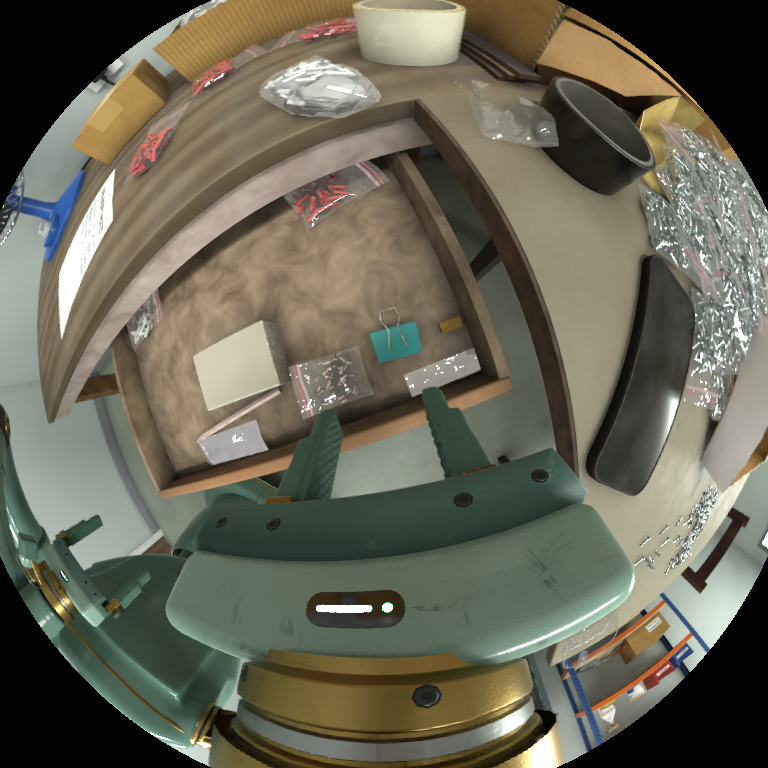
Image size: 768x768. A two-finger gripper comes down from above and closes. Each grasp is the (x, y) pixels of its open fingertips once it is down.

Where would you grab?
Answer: [[363, 345], [429, 333]]

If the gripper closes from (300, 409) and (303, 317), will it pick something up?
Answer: No

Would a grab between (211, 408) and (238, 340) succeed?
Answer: No

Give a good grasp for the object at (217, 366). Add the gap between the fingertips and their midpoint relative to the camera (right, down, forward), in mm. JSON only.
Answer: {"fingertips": [[234, 329], [256, 405]], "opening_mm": 84, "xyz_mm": [-144, -17, 235]}

